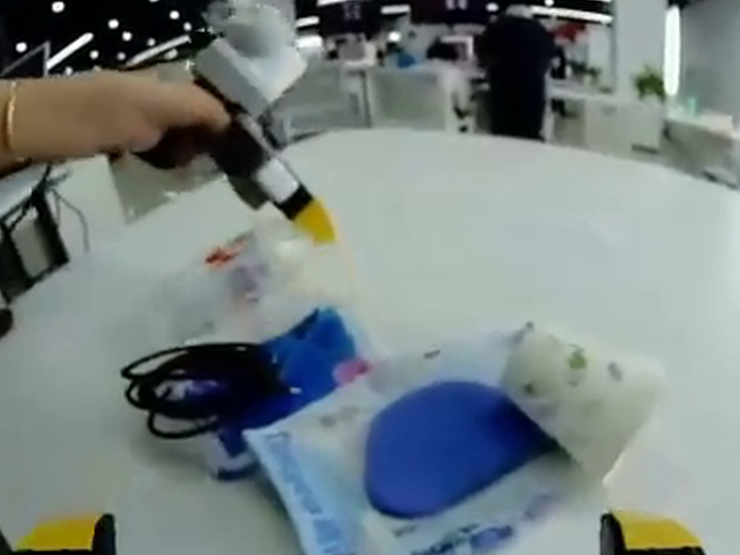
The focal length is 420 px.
Of the two, the blue flat pack seen at (315, 353) and the paper cup seen at (583, 390), the one nearest the camera is the paper cup.
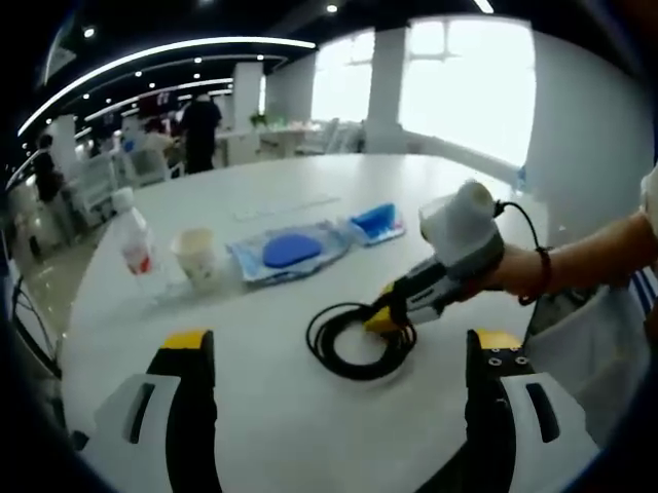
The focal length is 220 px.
Of the two, the spot at (335, 421) and the spot at (301, 353), the one nearest the camera is the spot at (335, 421).
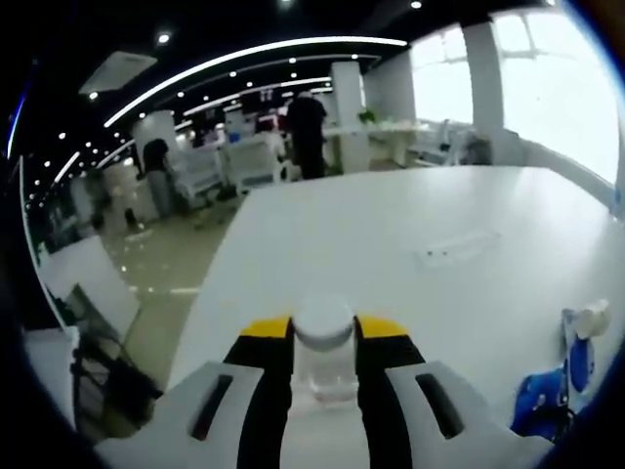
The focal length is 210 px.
Of the two, the spot at (158, 271) and the spot at (429, 139), the one nearest the camera is the spot at (158, 271).
